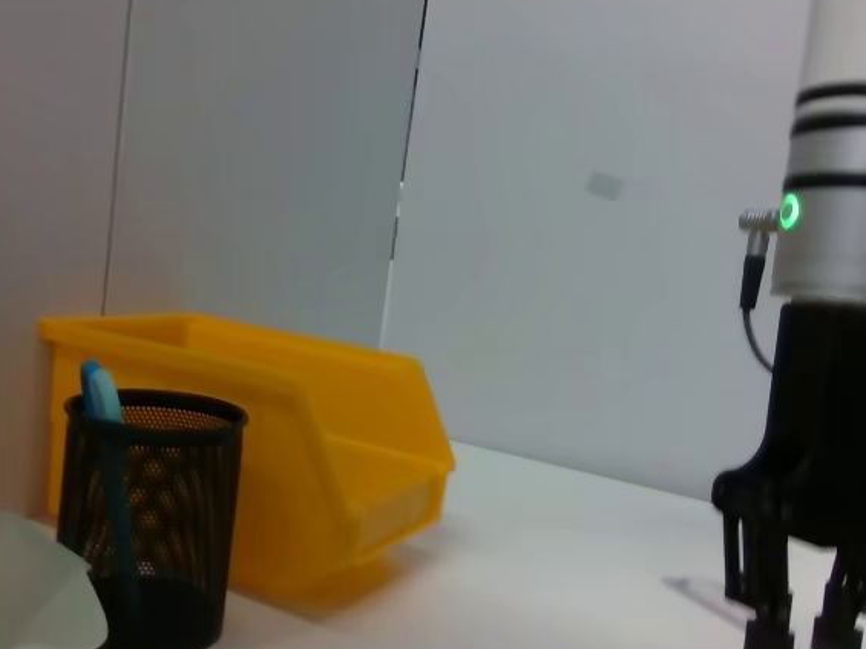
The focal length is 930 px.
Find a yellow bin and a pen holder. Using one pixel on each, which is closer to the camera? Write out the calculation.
Yellow bin: pixel (322, 453), depth ≈ 46.5 cm
Pen holder: pixel (152, 545), depth ≈ 41.0 cm
Depths: 41.0 < 46.5
Closer: pen holder
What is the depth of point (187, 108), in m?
0.633
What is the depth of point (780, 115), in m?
0.803
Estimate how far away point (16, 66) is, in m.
0.503
